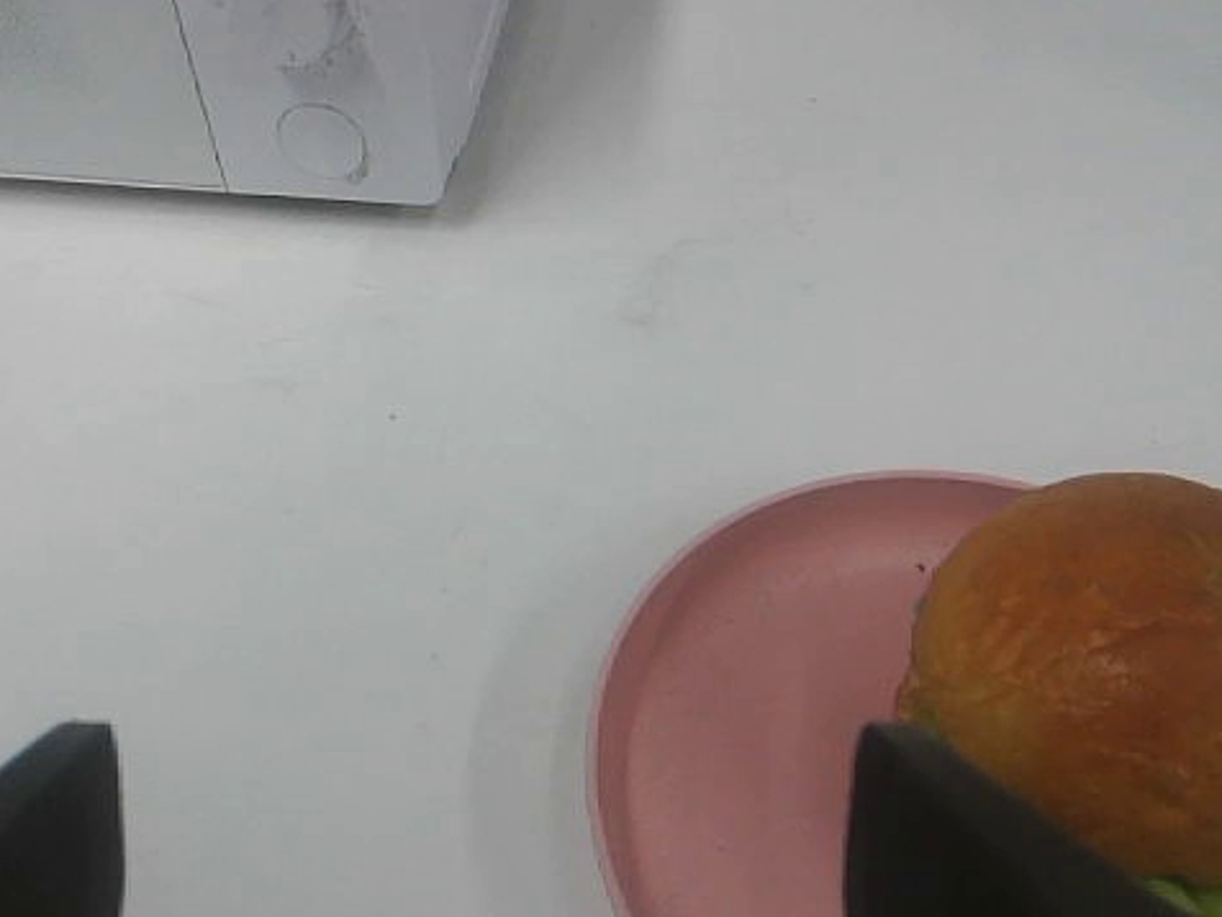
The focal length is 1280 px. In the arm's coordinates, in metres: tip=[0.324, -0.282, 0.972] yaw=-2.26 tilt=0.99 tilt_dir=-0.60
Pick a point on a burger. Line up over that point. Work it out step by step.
Burger: at (1118, 666)
Spot straight below the gripper: below the image
Gap right in the image ~ 0.124 m
Gap up in the image ~ 0.087 m
Image right, in the arm's axes = (cos(yaw), sin(yaw)) = (cos(-2.26), sin(-2.26)) = (-0.636, -0.772)
Image up, in the arm's axes = (-sin(yaw), cos(yaw)) = (0.772, -0.636)
Move = gap right * image right + gap up * image up = 0.124 * (-0.636, -0.772) + 0.087 * (0.772, -0.636) = (-0.012, -0.151) m
New position = tip + move = (0.324, -0.282) + (-0.012, -0.151) = (0.312, -0.433) m
Length of the move = sqrt((-0.012)**2 + (-0.151)**2) = 0.151 m
Lined up before moving (within 0.02 m)? 0.151 >= 0.02, so no
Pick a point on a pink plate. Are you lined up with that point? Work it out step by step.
Pink plate: at (745, 684)
Spot straight below the gripper: below the image
Gap right in the image ~ 0.053 m
Gap up in the image ~ 0.129 m
Image right, in the arm's axes = (cos(yaw), sin(yaw)) = (cos(-2.26), sin(-2.26)) = (-0.636, -0.772)
Image up, in the arm's axes = (-sin(yaw), cos(yaw)) = (0.772, -0.636)
Move = gap right * image right + gap up * image up = 0.053 * (-0.636, -0.772) + 0.129 * (0.772, -0.636) = (0.066, -0.123) m
New position = tip + move = (0.324, -0.282) + (0.066, -0.123) = (0.390, -0.405) m
Length of the move = sqrt(0.066**2 + (-0.123)**2) = 0.140 m
Lined up (within 0.02 m)? 0.140 >= 0.02, so no
